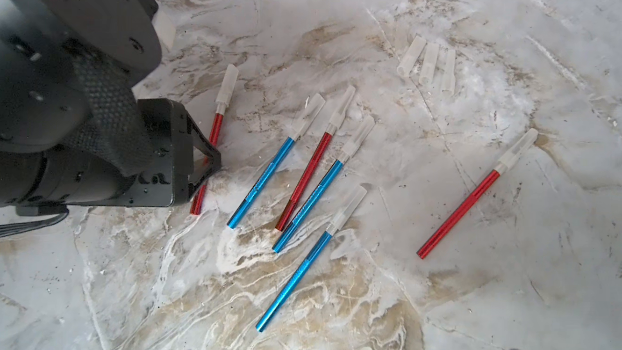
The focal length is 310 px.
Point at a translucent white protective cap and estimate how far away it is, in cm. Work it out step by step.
Pixel: (317, 101)
Endpoints: (292, 139), (320, 94)
Span in pixels = sqrt((320 - 292)^2 + (139 - 94)^2) = 53 px
Actual span: about 4.9 cm
Depth = focal length * actual span / span in pixels = 310 * 4.9 / 53 = 28.7 cm
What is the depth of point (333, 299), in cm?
26.4
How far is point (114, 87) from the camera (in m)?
0.112
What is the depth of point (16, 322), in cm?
29.3
